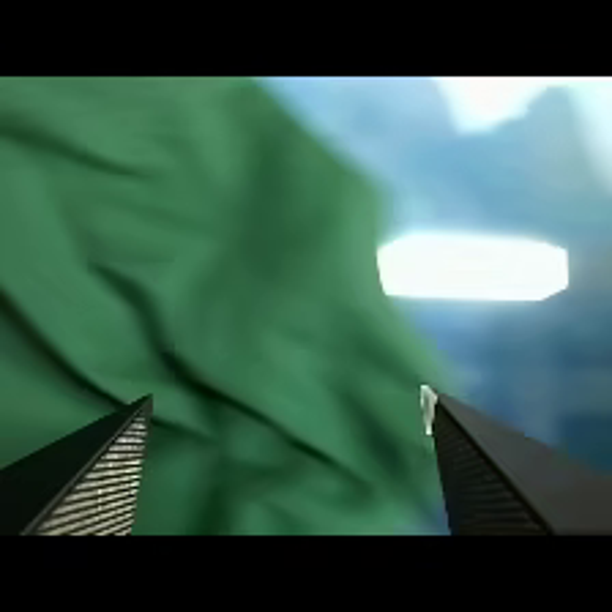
Input: Tell me the distance between the spot at [561, 173] and the spot at [353, 170].
A) 12.6 cm
B) 22.0 cm
Output: A
Input: What depth does the camera see the spot at [222, 288] at?
A) 34.0 cm
B) 56.5 cm
Output: A
Input: Say the depth of the spot at [230, 105].
A) 16.5 cm
B) 33.9 cm
C) 69.5 cm
D) 8.1 cm
Output: B
Input: What is the depth value of the spot at [553, 290]?
A) 79.5 cm
B) 37.6 cm
Output: B
